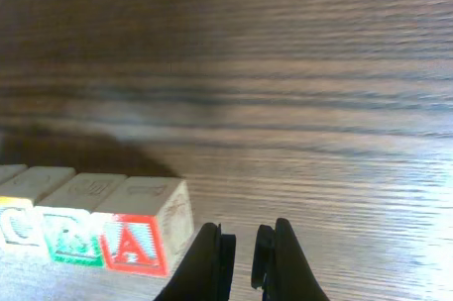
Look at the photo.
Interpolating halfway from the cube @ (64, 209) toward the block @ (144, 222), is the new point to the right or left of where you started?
right
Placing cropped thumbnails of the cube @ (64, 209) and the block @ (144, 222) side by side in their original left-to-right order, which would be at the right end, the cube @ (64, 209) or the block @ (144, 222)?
the block
